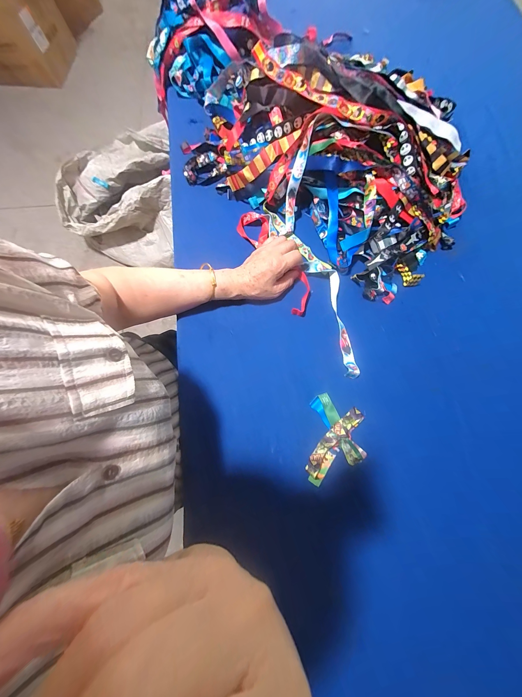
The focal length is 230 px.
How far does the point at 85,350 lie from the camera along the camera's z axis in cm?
19.9

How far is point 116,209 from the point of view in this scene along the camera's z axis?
1029mm

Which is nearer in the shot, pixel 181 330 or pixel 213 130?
pixel 181 330

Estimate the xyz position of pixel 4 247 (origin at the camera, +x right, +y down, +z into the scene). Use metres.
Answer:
(-0.215, -0.085, 0.195)

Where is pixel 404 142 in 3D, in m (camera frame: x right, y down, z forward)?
(0.241, -0.347, 0.392)

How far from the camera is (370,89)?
380 mm

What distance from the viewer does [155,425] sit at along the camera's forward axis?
233mm

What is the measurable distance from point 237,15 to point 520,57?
34.92 inches

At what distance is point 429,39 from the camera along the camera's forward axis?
0.736 meters

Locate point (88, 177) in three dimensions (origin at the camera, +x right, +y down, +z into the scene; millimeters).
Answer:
(-854, -844, 1150)

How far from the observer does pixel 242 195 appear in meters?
0.489

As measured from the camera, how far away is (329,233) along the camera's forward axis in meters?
0.465

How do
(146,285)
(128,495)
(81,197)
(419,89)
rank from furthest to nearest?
(81,197)
(419,89)
(146,285)
(128,495)

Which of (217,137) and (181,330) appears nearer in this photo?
(181,330)

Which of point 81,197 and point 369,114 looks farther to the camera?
point 81,197

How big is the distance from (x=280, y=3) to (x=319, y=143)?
0.699 meters

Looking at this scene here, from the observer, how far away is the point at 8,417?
0.492 ft

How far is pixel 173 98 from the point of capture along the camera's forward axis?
58.8cm

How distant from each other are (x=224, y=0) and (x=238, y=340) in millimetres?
717

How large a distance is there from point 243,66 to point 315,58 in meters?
0.138

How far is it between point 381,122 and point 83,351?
0.551 meters

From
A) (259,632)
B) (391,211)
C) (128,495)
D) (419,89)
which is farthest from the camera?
(419,89)

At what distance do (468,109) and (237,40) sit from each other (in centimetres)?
79.4
